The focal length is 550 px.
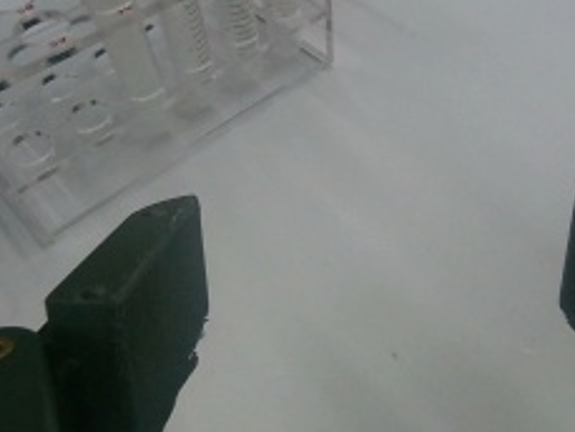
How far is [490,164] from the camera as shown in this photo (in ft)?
0.73

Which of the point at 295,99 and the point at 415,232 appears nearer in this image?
the point at 415,232

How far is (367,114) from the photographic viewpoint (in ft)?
0.81

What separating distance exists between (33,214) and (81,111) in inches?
1.81

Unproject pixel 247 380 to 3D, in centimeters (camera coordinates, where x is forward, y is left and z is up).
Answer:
(18.0, 1.3, -5.4)

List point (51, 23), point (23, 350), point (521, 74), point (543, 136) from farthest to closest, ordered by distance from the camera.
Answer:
point (521, 74) > point (543, 136) > point (51, 23) > point (23, 350)

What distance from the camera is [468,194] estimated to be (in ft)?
0.71

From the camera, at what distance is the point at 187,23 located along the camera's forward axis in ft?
0.70

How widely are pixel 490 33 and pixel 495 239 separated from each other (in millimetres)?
129

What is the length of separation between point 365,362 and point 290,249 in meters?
0.05

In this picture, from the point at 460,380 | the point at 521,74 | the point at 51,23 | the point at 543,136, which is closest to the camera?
the point at 460,380

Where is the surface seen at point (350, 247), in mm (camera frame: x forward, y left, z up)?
(207, -24, -12)

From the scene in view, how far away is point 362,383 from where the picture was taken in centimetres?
17.5

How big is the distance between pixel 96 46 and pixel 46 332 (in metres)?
0.15

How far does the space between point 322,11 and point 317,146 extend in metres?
0.06

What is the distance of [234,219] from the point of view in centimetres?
22.1

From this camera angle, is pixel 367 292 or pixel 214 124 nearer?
pixel 367 292

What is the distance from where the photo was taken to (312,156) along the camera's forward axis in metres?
0.24

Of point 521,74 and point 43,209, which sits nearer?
point 43,209

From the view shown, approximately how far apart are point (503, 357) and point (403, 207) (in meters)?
0.07

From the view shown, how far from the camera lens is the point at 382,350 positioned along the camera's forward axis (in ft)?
0.59

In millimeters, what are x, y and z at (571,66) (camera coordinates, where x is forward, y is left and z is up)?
(254, -138, 73)

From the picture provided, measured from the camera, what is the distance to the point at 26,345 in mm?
71
